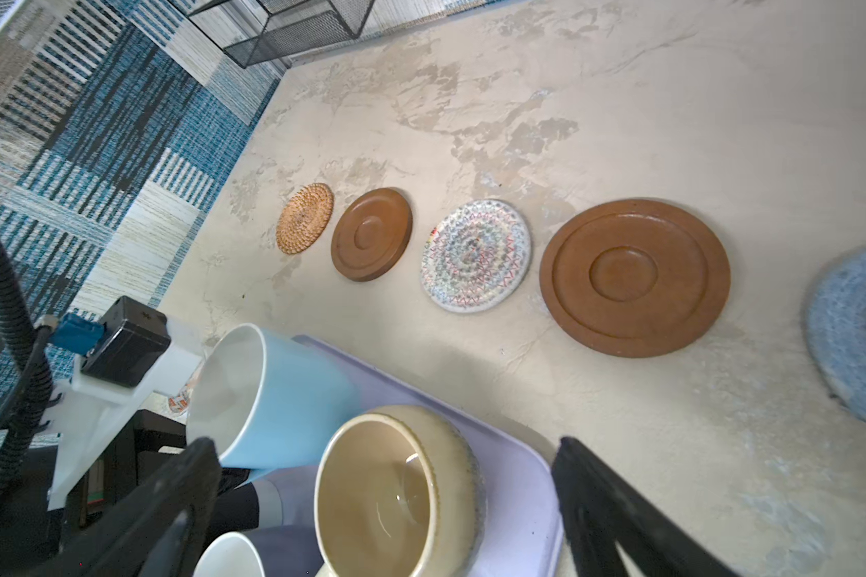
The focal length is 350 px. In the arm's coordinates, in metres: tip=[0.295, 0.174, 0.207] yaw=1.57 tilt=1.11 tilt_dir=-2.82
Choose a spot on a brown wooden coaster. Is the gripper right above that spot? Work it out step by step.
Brown wooden coaster: pixel (636, 270)
Spot straight below the gripper: (541, 483)
Offset right in the picture ≈ 0.093 m
Offset up in the picture ≈ 0.122 m
Picture right, in the arm's axes = (cos(yaw), sin(yaw)) = (cos(1.57), sin(1.57)) = (0.001, 1.000)
Picture up, in the arm's axes = (-sin(yaw), cos(yaw)) = (-1.000, 0.001)
Move = offset right * picture right + offset up * picture up = 0.093 * (0.001, 1.000) + 0.122 * (-1.000, 0.001) = (-0.122, 0.093) m
Goal = tip + move = (0.295, 0.174) + (-0.122, 0.093) = (0.173, 0.267) m
Distance to move = sqrt((-0.122)^2 + 0.093^2) = 0.153 m
Lined up (within 0.02 m)? 0.153 >= 0.02, so no
